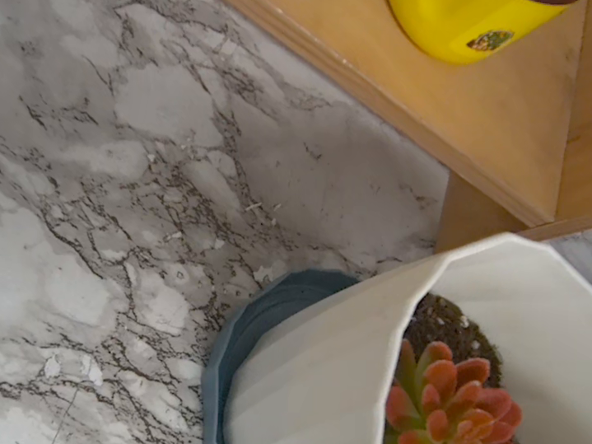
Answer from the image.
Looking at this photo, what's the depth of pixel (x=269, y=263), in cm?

About 30.3cm.

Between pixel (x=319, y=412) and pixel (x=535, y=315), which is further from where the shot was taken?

Pixel (x=535, y=315).

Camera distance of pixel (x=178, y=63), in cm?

About 29.4cm.

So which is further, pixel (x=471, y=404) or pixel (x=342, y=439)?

Pixel (x=471, y=404).

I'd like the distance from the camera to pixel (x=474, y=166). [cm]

About 29.7cm.

